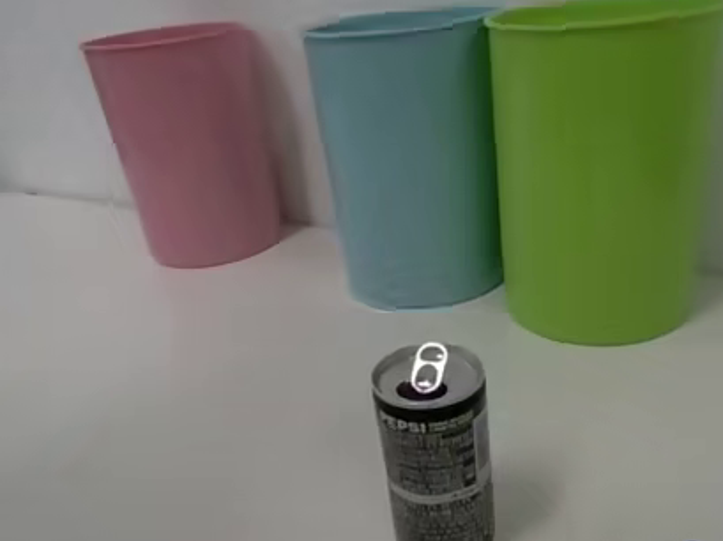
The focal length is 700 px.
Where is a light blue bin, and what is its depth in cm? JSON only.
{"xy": [405, 124], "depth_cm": 51.7}
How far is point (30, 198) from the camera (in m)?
1.06
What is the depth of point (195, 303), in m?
0.66
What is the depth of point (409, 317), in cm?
58.8
